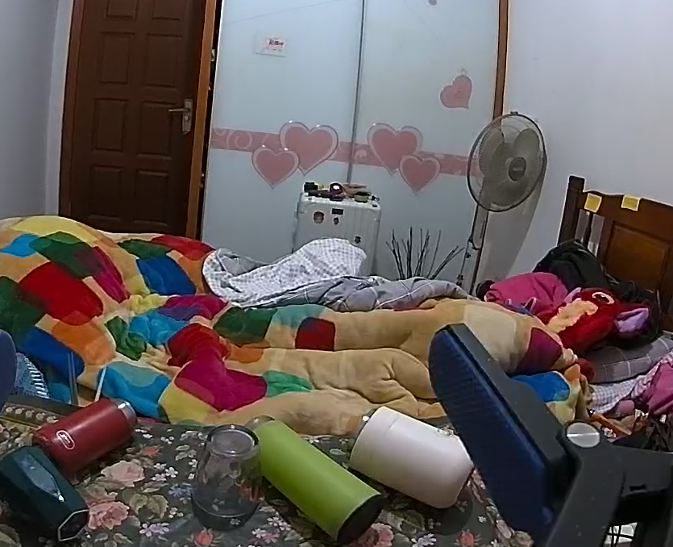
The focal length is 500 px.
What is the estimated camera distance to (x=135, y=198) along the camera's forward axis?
9.211ft

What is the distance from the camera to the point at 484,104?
7.913ft

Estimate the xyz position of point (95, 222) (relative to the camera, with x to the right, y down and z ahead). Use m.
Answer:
(-1.489, -0.293, 2.813)

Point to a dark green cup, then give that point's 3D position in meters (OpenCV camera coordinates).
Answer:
[40, 490], at (-0.253, 0.215, 0.367)

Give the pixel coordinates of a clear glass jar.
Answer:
(226, 478)

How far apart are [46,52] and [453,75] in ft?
7.628

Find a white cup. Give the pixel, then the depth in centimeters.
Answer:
[411,454], 51.5 centimeters

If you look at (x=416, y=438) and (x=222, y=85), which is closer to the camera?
(x=416, y=438)

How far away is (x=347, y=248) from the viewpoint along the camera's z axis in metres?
1.433

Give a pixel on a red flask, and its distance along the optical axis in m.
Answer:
(85, 430), 0.474 m

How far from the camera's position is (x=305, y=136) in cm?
231.2

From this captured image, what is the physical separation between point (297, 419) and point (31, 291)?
1.837ft

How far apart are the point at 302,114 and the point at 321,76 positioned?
0.208m

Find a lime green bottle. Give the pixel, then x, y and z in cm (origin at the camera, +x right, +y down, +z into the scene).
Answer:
(318, 478), at (-0.9, 21.1, 47.9)

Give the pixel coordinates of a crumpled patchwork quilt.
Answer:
(222,337)

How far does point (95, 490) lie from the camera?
45.6cm

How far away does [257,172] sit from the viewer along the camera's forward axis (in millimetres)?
2325

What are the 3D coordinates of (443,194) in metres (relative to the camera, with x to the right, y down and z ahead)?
(0.560, -0.384, 2.499)

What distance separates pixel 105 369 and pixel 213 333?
0.236 m

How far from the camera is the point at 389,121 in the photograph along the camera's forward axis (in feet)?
7.720

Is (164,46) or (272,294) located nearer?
(272,294)

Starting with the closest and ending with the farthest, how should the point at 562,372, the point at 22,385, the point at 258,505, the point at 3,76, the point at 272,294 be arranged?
the point at 258,505 < the point at 22,385 < the point at 562,372 < the point at 272,294 < the point at 3,76

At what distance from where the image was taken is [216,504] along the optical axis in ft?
1.522
